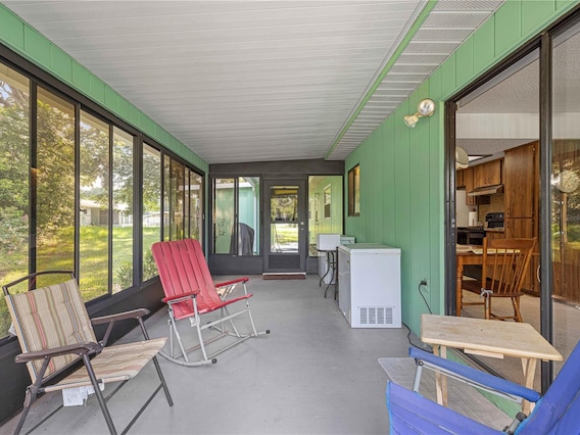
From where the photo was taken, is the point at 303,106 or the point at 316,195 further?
the point at 316,195

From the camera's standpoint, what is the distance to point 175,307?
2.77 meters

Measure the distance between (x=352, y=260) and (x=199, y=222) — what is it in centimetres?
393

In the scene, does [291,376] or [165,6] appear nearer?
[165,6]

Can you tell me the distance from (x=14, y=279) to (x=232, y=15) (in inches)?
91.3

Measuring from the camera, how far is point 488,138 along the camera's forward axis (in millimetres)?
4888

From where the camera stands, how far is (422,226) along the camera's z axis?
3166 millimetres

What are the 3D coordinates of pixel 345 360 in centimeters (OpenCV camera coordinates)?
(47, 124, 267)

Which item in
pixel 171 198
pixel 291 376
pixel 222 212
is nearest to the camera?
pixel 291 376

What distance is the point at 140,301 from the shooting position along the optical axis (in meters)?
3.59

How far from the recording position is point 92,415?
1.87m

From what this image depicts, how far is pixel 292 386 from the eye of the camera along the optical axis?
2.23 metres

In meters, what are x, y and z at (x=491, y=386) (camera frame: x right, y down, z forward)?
(0.77, 0.65, 1.21)

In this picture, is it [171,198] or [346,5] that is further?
[171,198]

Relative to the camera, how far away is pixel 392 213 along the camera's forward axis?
399 cm

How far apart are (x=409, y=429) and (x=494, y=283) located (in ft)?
8.86

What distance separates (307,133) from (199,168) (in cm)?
254

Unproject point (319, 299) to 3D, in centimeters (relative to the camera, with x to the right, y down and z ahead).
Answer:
(44, 128, 482)

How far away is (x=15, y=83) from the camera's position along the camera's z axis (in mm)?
1994

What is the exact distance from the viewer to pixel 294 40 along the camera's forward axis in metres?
2.38

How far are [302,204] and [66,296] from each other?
5.42 metres

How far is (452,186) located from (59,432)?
3303mm

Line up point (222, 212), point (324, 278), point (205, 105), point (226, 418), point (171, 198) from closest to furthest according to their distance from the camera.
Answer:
point (226, 418) < point (205, 105) < point (171, 198) < point (324, 278) < point (222, 212)
